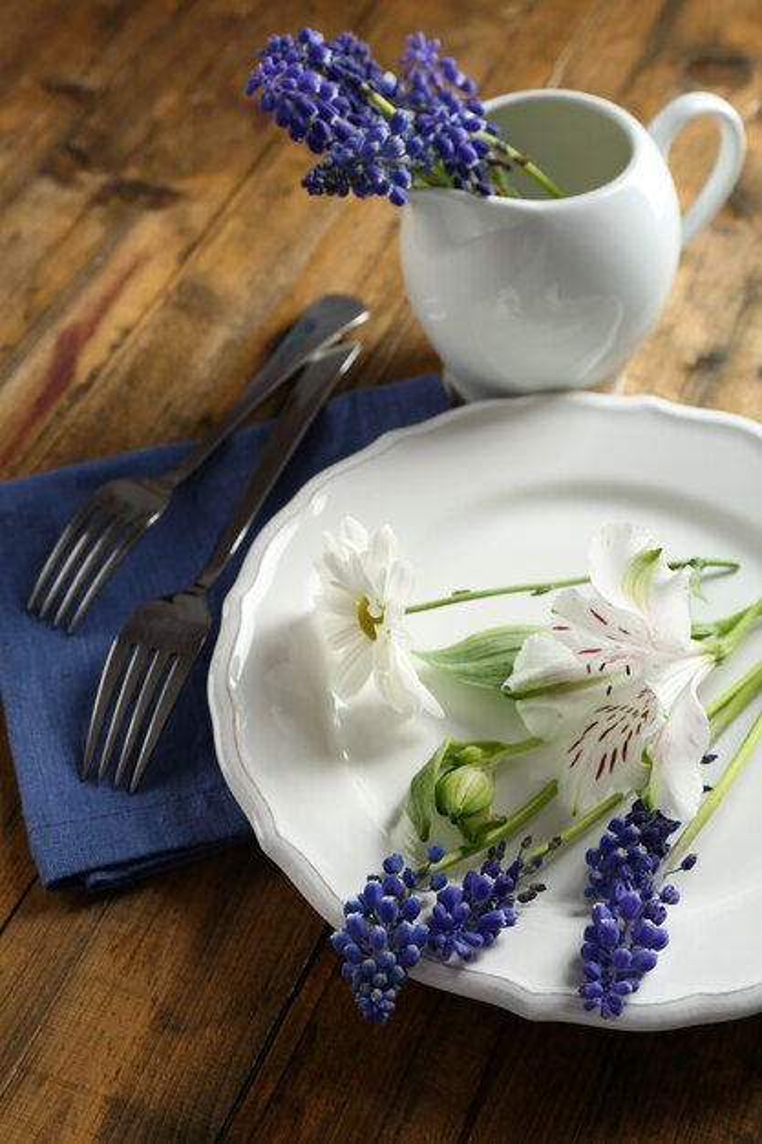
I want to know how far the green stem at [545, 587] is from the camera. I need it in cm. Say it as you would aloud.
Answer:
seventy-seven centimetres
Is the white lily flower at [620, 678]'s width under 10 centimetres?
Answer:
yes
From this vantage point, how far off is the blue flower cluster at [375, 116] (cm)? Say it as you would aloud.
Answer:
seventy-five centimetres
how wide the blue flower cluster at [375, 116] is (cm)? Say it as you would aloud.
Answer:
six centimetres
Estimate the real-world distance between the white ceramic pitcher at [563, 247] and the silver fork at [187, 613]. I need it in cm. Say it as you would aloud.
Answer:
eighteen centimetres
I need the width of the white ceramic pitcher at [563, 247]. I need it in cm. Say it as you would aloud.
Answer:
ten centimetres
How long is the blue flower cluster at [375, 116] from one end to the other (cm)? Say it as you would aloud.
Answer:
nine centimetres
